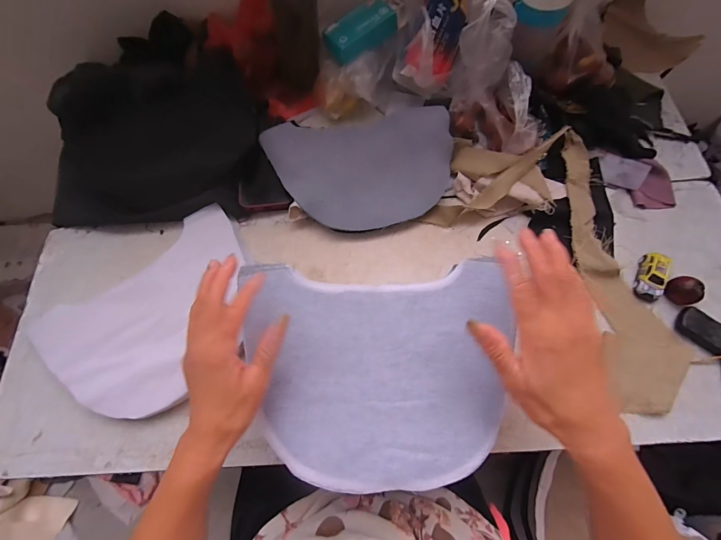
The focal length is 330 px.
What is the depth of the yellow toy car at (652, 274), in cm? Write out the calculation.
Edge pixels: (658, 253), (645, 302)
Physical size ≈ 6.5 cm
Size in the image = √((658 − 645)² + (302 − 253)²) = 51 px
Depth = focal length × physical size ÷ size in the image = 330 × 6.5 ÷ 51 = 42.1 cm
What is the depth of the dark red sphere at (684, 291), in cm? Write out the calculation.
Edge pixels: (664, 291), (704, 291)
Physical size ≈ 5.2 cm
Size in the image = 704 − 664 = 40 px
Depth = focal length × physical size ÷ size in the image = 330 × 5.2 ÷ 40 = 42.9 cm
